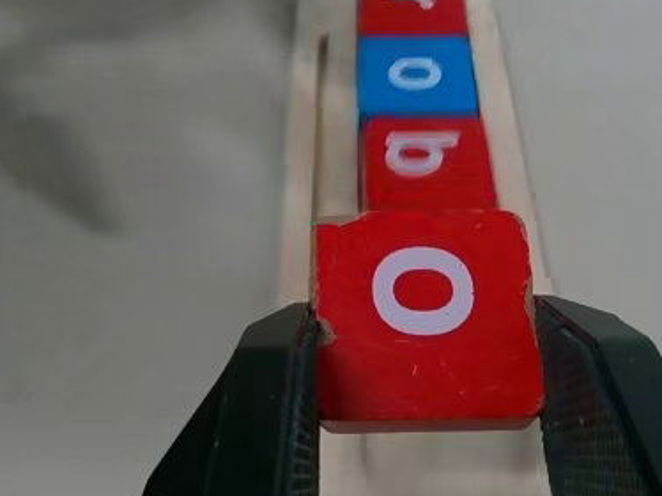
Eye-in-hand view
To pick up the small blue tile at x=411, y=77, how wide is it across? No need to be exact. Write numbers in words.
Three centimetres
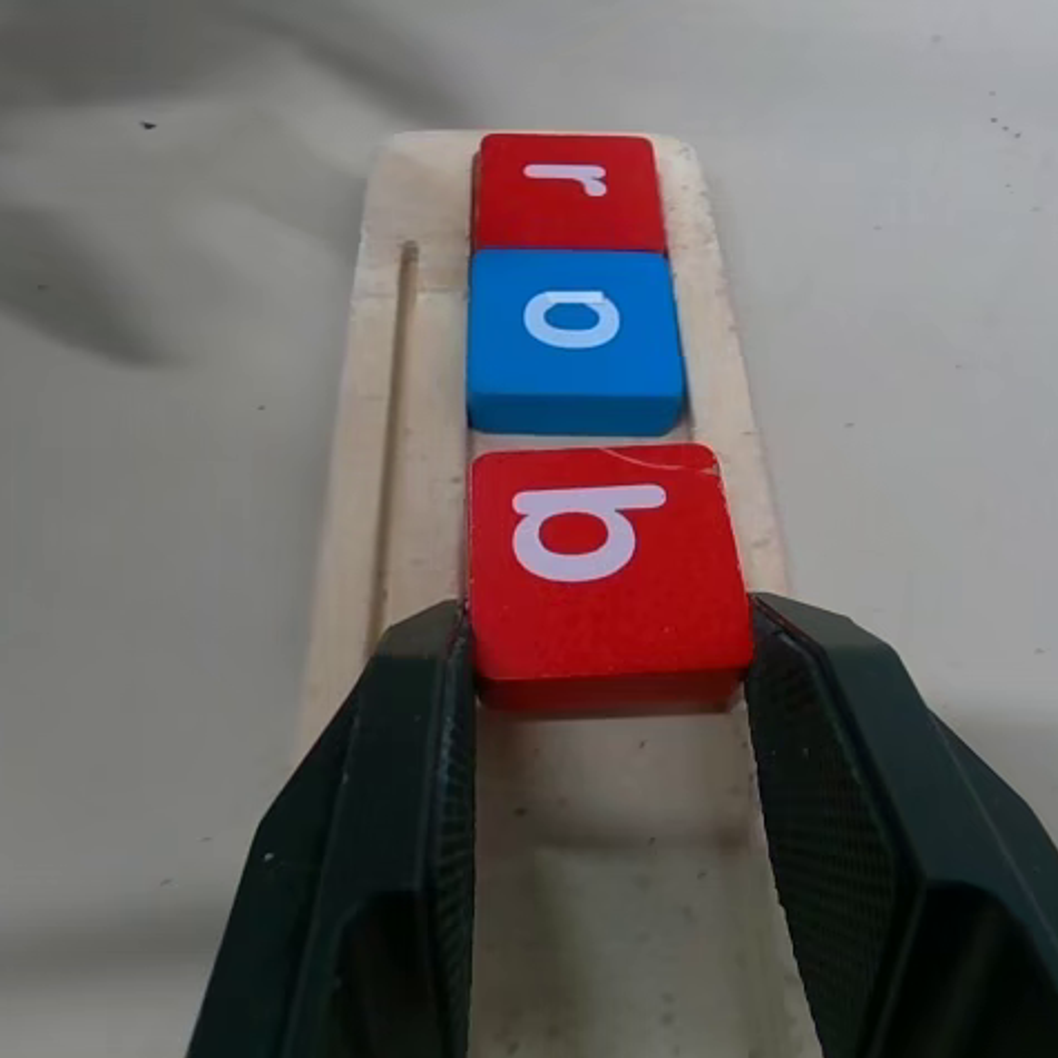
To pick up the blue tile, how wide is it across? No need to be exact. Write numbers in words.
Three centimetres
